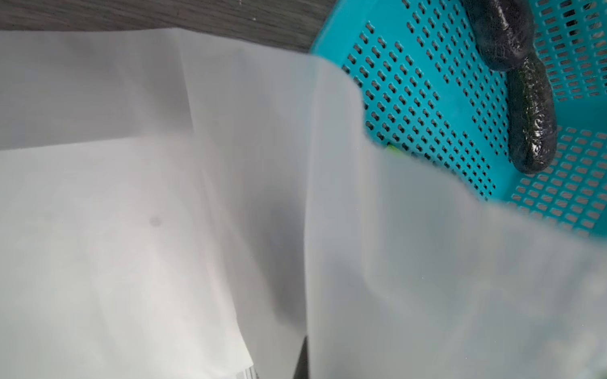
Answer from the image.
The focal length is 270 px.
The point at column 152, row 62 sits 16.6cm from the camera.
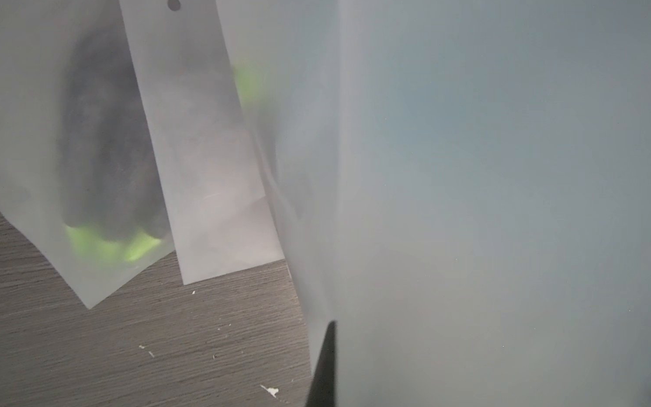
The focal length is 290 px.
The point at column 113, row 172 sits 24.4cm from the camera.
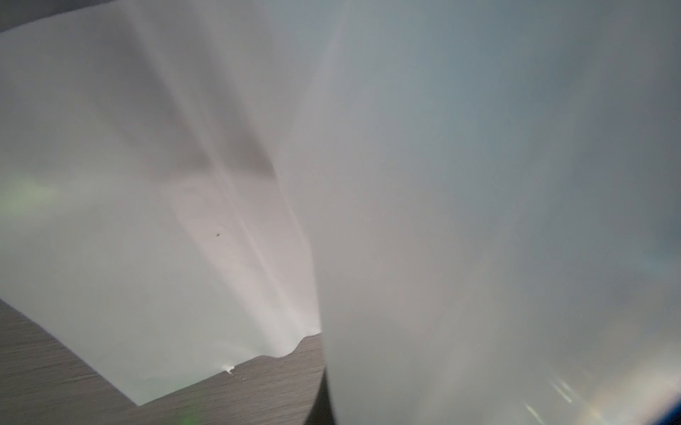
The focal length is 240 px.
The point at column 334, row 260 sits 20.5cm from the camera.
